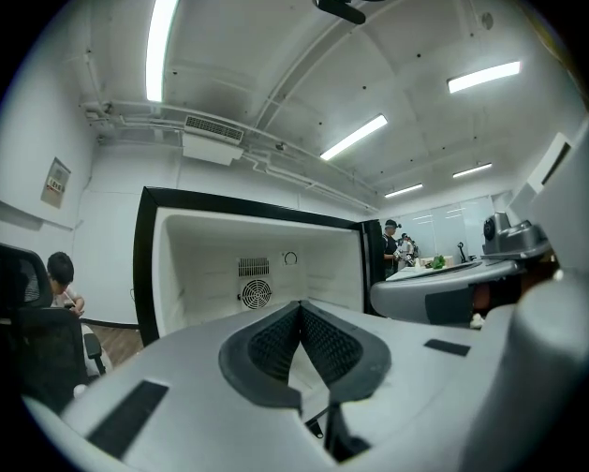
**How far does the round fan located at 255,293 lie from the point of view of this shot? [cm] A rough figure will do.**
I'd say 35 cm.

**Camera distance of the surface at 355,307? [cm] A rough figure will do.**
About 31 cm.

**What is the depth value of the surface at 316,322? [cm] A rough figure will do.**
Roughly 8 cm from the viewpoint.

**Quick one: depth of the surface at 323,327? [cm] A rough figure will do.**
Approximately 7 cm.

**Which is nearer to us in this shot, the surface at 228,313 or the surface at 302,169?**
The surface at 228,313 is the nearer one.

**Need depth of the surface at 293,183 from the camera. [cm] A rough figure will do.**
Roughly 337 cm from the viewpoint.

**Please give distance of the surface at 355,307 from the round fan located at 255,293. [cm] A rough figure will do.**
Somewhere around 26 cm.

